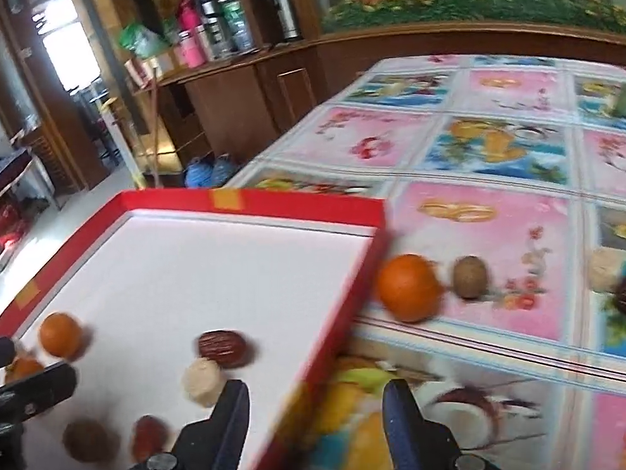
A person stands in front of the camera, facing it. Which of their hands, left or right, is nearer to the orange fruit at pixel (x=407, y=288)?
Left.
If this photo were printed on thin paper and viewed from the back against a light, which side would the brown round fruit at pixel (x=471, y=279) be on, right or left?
Left.
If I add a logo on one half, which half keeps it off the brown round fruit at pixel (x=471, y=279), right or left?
Left.
